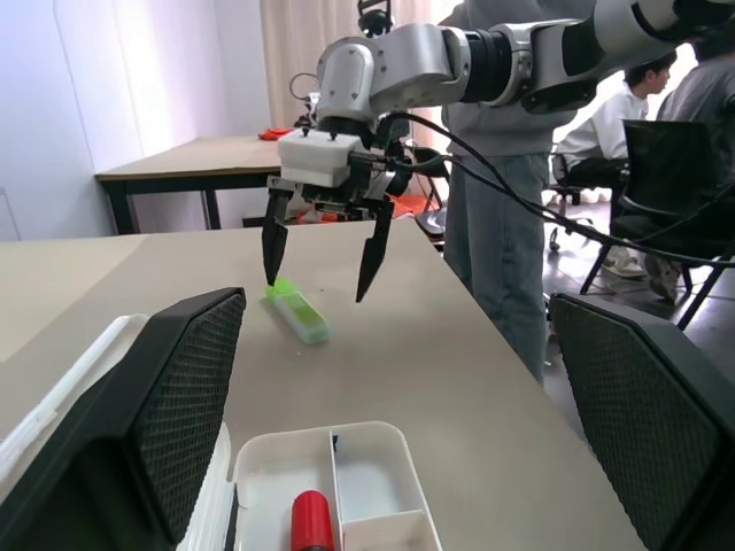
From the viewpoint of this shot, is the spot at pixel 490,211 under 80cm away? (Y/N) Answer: N
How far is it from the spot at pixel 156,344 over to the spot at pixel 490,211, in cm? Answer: approx 106.0cm
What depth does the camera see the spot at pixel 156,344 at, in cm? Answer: It's 6.9cm away.
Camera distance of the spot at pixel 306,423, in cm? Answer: Maybe 27.3cm.
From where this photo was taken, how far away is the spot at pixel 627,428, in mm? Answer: It's roughly 73mm from the lens.
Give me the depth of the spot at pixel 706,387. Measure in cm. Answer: Maybe 6.1cm.
